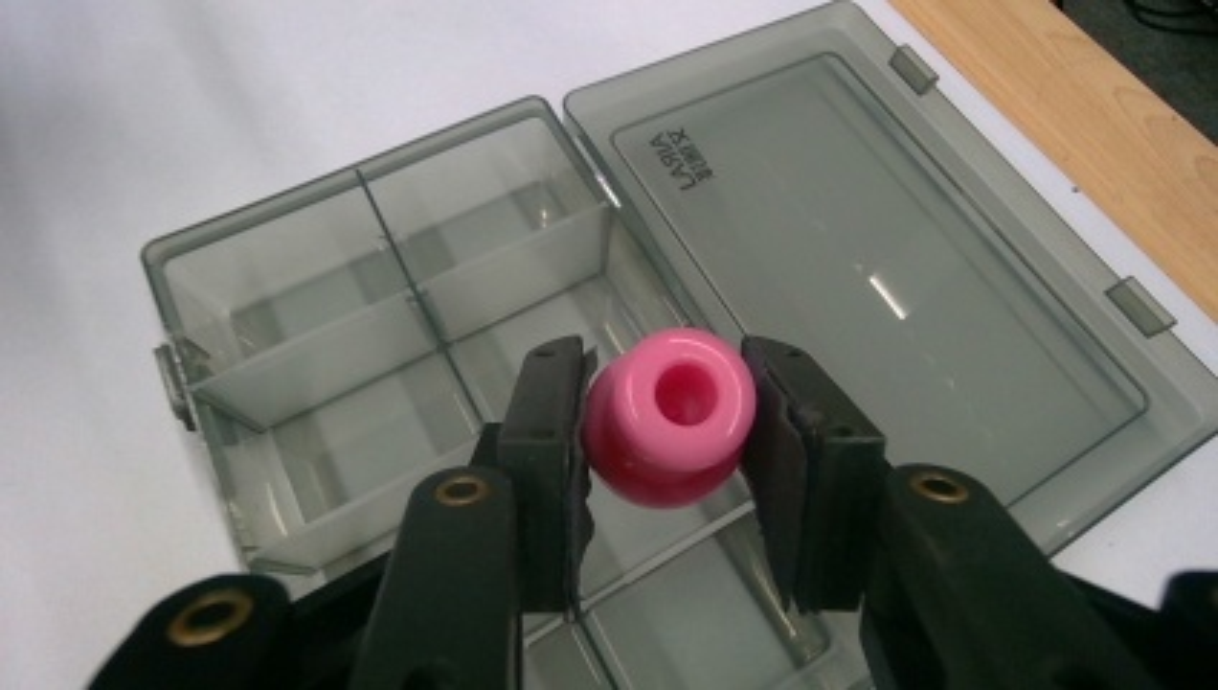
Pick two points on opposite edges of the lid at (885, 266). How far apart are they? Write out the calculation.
Physical size ~ 23.0 cm
Opposite edges: (687, 56), (1111, 506)
Apparent size = sqrt((1111 - 687)**2 + (506 - 56)**2) = 618 px
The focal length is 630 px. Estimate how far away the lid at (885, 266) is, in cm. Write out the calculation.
Depth = focal length * physical size / apparent size = 630 * 23.0 / 618 = 23.4 cm
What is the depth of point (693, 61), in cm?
26.9
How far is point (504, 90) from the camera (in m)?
0.26
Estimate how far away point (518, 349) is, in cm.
21.6
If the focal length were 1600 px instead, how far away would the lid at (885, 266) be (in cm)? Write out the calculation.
Depth = focal length * physical size / apparent size = 1600 * 23.0 / 618 = 59.5 cm
